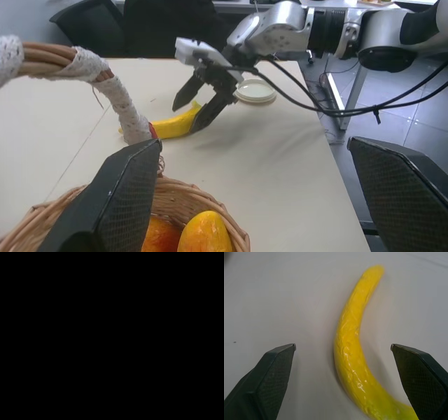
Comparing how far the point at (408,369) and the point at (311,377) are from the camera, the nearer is the point at (408,369).
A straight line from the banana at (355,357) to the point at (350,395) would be 2.7 cm long.
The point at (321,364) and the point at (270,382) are 6.6 cm apart.
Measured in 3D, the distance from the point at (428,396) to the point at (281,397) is 7.4 cm.
